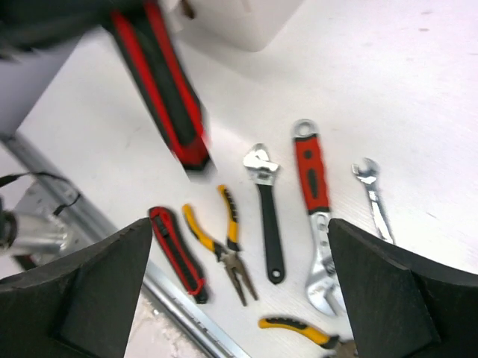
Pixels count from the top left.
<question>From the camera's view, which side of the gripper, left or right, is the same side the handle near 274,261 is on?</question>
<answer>right</answer>
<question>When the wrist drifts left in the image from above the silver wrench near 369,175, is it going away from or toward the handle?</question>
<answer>toward</answer>
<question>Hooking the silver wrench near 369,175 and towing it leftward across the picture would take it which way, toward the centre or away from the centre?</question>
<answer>toward the centre</answer>
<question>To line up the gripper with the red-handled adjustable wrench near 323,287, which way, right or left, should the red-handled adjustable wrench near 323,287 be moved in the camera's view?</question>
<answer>left</answer>
